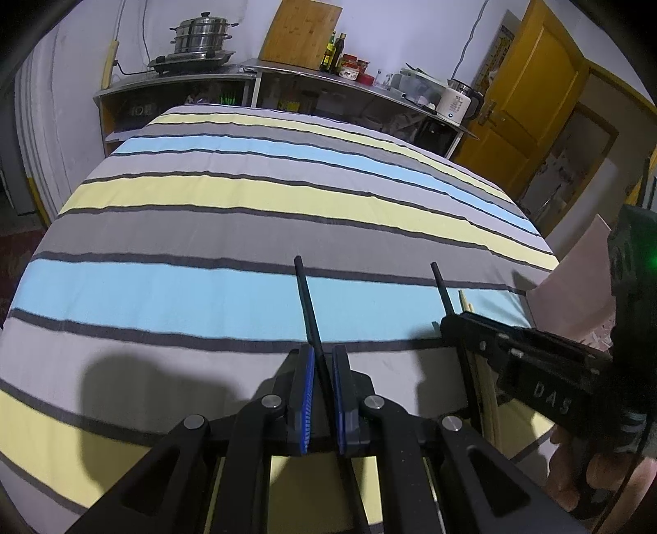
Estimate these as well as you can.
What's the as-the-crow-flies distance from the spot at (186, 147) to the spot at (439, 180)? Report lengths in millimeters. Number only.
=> 352
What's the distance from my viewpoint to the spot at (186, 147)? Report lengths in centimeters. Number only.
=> 22
